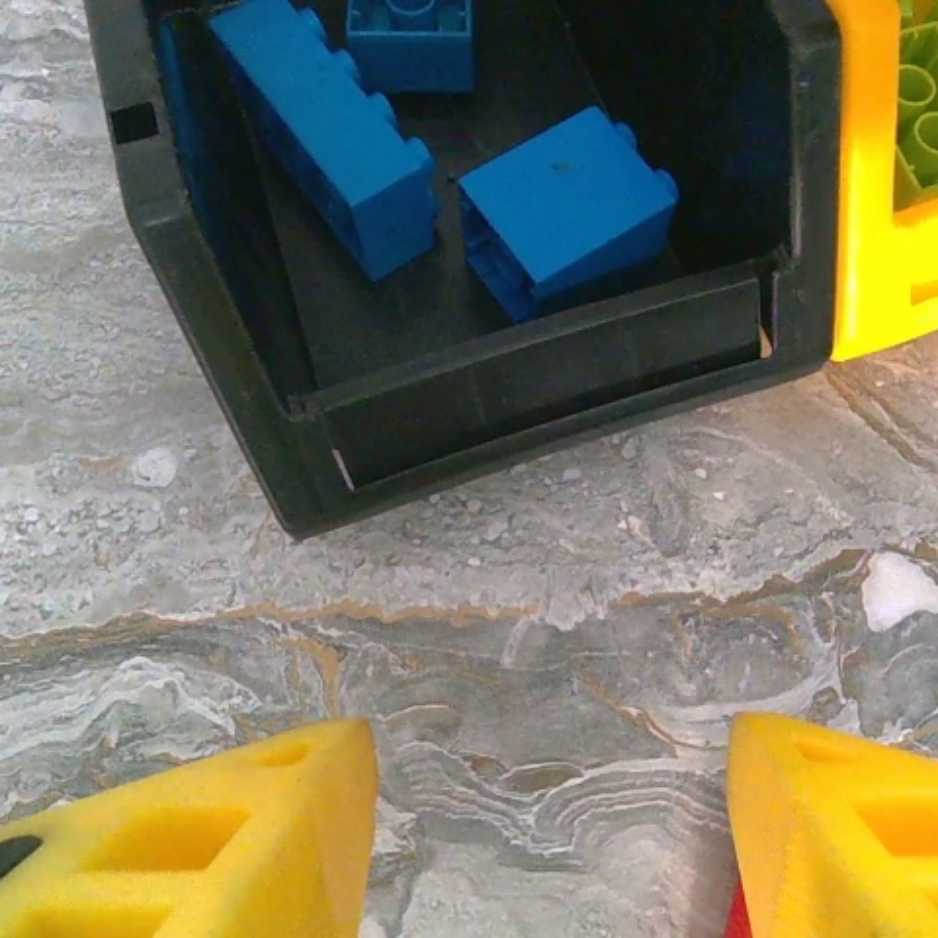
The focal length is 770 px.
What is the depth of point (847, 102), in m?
0.136
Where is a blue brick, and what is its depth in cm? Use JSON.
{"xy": [569, 210], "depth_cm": 16.9}
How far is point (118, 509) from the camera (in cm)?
17.9
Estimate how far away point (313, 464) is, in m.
0.142
